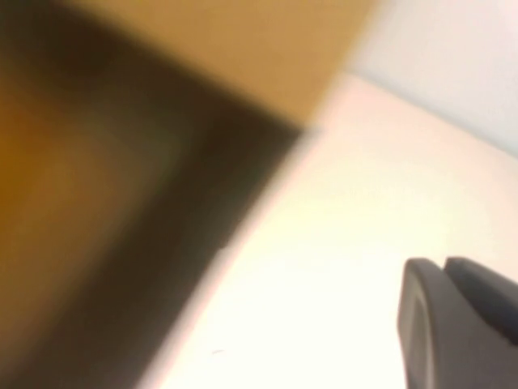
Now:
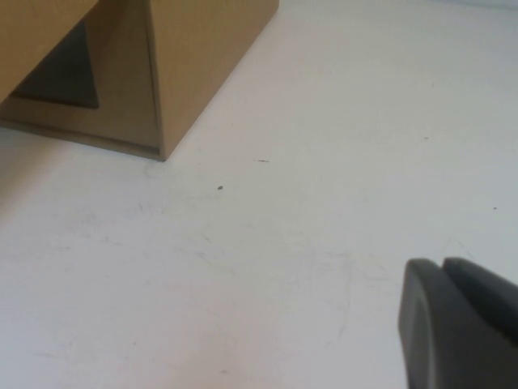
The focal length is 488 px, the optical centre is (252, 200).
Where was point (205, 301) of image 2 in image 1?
out of view
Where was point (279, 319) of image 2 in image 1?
out of view
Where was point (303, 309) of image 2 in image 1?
out of view
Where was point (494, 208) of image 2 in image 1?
out of view
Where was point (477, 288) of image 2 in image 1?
on the gripper
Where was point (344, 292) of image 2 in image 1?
out of view
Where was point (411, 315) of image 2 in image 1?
on the gripper
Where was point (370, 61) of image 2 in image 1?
[363, 205]
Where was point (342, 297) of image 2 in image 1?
out of view
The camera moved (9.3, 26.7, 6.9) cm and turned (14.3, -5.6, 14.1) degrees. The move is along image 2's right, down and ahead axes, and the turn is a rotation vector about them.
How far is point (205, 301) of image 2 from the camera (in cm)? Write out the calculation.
Match in image 1: out of view, so can't triangulate
Depth by eye: about 27.7 cm
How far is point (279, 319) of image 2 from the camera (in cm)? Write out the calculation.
Match in image 1: out of view, so can't triangulate
Depth by eye: about 27.0 cm
